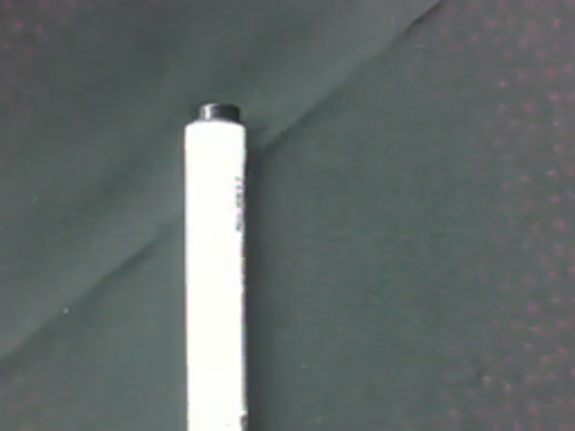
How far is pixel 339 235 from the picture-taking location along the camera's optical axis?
272 mm

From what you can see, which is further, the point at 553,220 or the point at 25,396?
the point at 553,220

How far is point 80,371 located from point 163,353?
0.02m

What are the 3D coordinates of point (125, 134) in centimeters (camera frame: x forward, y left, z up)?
(26.7, 4.3, 2.1)

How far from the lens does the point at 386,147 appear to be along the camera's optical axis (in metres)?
0.28

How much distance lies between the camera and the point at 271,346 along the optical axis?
268mm

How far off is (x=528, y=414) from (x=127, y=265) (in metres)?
0.11

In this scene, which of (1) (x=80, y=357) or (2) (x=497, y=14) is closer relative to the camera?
(1) (x=80, y=357)

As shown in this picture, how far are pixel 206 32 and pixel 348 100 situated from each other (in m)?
0.04

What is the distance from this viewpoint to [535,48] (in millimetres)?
284

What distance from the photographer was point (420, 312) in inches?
10.78

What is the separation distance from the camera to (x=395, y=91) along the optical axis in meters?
0.28

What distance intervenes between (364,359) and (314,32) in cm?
8.9

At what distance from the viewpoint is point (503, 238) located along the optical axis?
0.28m

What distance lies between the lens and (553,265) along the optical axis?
0.28 metres

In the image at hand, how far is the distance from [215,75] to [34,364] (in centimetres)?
8.9

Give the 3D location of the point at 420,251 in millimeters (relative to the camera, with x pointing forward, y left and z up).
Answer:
(275, -36, -10)

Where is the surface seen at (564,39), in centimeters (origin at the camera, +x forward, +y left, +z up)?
(28.5, -7.6, 4.8)

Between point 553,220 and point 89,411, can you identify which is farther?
point 553,220

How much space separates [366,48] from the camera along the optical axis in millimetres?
278

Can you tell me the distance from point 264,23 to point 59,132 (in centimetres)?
6.2
